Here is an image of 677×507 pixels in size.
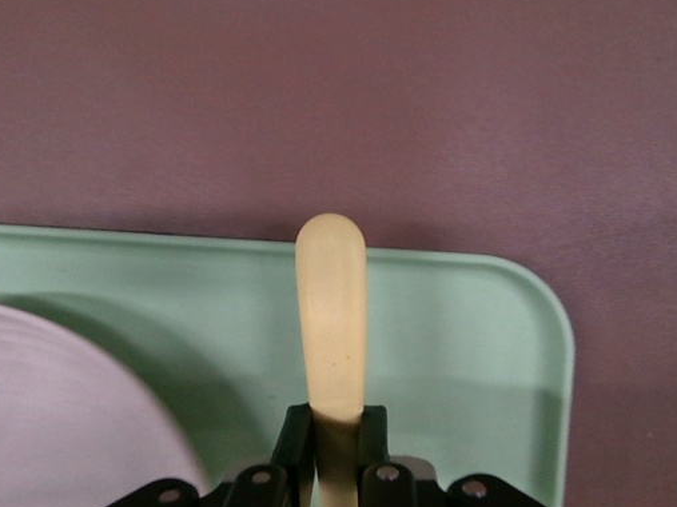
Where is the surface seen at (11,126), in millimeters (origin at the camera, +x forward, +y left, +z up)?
(213, 130, 51)

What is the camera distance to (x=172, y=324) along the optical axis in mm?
205

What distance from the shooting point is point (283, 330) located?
7.86 inches

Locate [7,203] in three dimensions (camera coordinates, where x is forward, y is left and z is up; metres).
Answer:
(0.213, 0.132, 0.020)

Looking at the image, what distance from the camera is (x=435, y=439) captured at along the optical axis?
19.3 cm

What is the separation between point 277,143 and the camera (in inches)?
7.88

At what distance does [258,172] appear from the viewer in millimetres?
201

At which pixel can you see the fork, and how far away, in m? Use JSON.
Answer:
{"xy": [331, 327], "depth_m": 0.151}

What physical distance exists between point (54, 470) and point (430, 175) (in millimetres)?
187

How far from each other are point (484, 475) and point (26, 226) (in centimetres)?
19.5

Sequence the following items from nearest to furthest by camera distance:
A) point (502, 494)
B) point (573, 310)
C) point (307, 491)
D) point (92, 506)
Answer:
1. point (502, 494)
2. point (307, 491)
3. point (573, 310)
4. point (92, 506)

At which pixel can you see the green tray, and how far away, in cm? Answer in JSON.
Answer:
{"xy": [476, 342], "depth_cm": 19.0}

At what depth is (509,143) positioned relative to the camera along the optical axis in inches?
7.47

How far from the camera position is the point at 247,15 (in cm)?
20.1

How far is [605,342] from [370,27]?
0.487 feet

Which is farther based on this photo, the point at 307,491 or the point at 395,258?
the point at 395,258

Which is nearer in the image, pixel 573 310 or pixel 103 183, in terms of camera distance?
pixel 573 310

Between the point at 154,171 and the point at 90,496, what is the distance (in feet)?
0.427

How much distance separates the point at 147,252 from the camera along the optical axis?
205 mm
